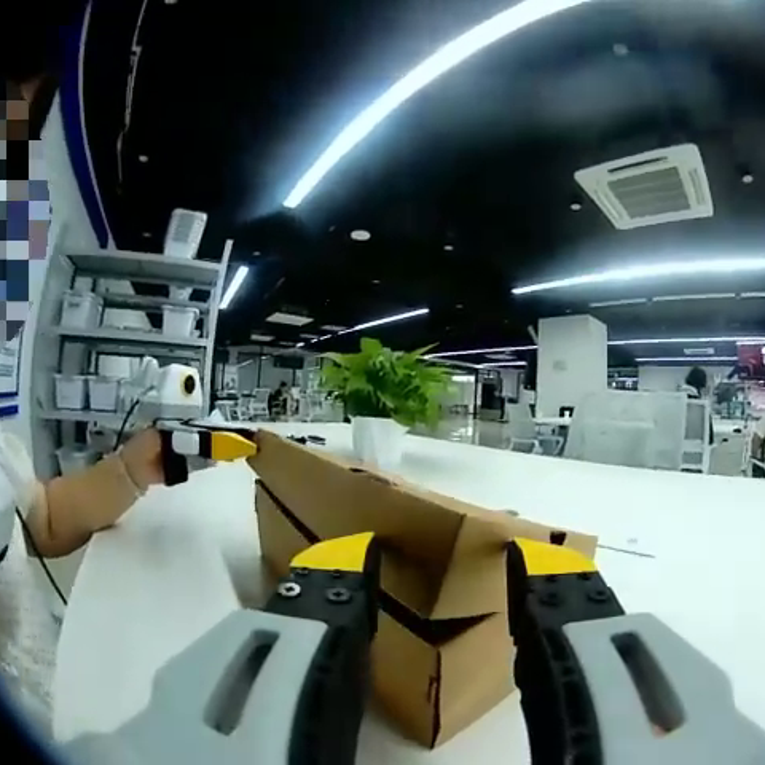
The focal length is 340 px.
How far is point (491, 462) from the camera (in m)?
0.986
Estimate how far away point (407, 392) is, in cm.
85.4
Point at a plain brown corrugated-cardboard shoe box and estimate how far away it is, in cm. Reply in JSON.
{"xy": [443, 646], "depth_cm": 10.4}
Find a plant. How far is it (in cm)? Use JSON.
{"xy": [380, 381], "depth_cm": 83.5}
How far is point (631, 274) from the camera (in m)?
3.271
